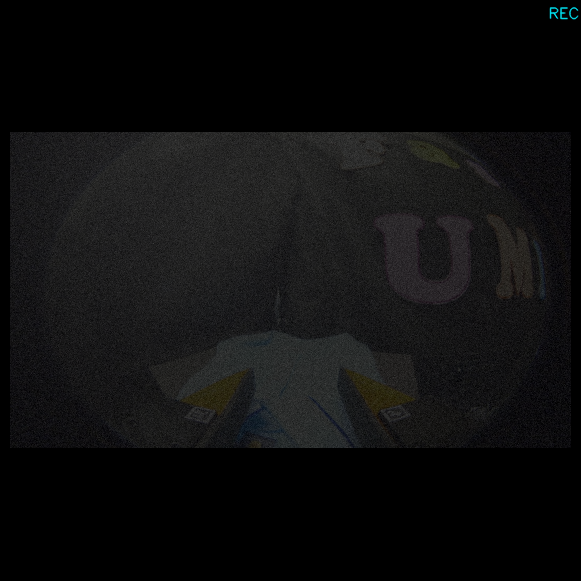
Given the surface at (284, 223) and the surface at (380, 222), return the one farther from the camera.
the surface at (284, 223)
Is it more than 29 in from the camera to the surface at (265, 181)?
nope
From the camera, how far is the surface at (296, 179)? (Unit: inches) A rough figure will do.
approx. 21 in
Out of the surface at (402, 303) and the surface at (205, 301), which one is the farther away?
the surface at (402, 303)
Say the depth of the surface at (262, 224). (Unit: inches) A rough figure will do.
approx. 18 in
